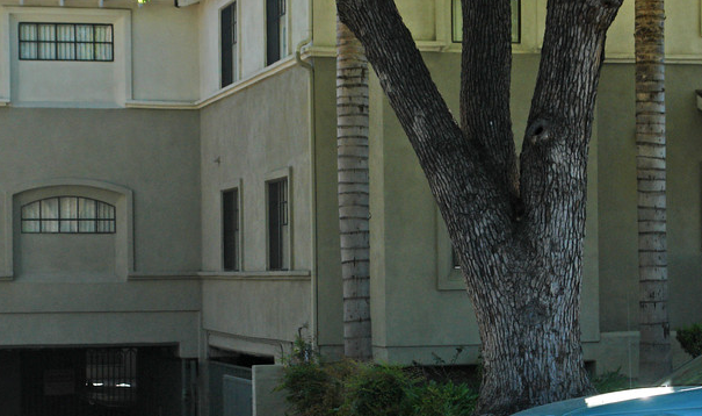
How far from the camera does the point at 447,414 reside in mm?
14342

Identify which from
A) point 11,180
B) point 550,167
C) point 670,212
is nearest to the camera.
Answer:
point 550,167

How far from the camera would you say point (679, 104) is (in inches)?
774

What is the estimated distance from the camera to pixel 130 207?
25.0 m

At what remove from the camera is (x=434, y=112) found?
466 inches

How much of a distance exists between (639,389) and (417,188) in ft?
25.8

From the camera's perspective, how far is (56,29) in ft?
82.1

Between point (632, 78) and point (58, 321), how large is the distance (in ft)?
38.9

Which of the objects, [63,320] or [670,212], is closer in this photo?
[670,212]

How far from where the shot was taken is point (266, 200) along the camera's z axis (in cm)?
2128

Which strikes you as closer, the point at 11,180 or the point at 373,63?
the point at 373,63

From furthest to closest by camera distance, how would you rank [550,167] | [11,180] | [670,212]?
[11,180], [670,212], [550,167]

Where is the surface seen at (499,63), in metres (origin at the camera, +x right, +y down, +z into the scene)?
(1.39, -1.35, 12.15)

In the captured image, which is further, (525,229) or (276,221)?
(276,221)

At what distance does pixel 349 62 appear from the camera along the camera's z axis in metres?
17.2

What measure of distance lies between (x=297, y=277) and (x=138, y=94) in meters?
7.29

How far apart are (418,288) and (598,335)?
9.34 ft

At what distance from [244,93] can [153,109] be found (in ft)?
11.1

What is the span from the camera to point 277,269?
2105cm

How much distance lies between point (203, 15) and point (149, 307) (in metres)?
5.66

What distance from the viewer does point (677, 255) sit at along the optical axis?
64.3ft

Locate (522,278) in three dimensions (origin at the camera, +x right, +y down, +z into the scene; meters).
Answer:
(1.54, 0.63, 11.64)

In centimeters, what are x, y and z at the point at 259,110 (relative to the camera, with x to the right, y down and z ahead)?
(-150, -159, 2147)
